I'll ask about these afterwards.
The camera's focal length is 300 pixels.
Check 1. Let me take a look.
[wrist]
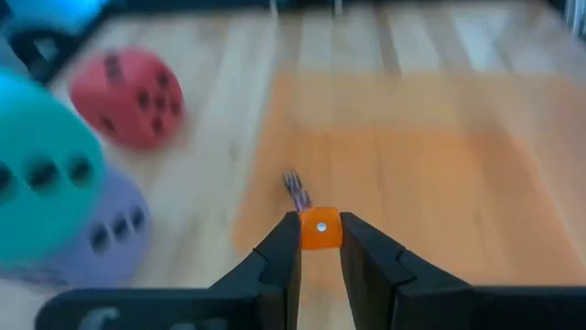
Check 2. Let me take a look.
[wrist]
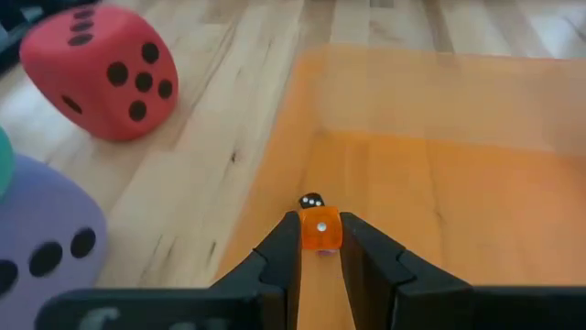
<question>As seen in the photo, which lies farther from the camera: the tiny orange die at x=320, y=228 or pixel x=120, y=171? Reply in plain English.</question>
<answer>That's pixel x=120, y=171.</answer>
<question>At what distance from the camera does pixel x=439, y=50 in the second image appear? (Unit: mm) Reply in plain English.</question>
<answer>That's 306 millimetres.</answer>
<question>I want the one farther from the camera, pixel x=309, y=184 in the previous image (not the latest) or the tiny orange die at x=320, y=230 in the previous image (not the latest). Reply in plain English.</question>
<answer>It's pixel x=309, y=184 in the previous image (not the latest).</answer>
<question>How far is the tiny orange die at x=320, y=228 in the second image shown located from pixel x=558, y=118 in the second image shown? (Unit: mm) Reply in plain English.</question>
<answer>Looks like 203 millimetres.</answer>
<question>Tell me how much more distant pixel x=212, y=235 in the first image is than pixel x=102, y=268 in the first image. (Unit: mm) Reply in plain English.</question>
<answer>Around 53 millimetres deeper.</answer>
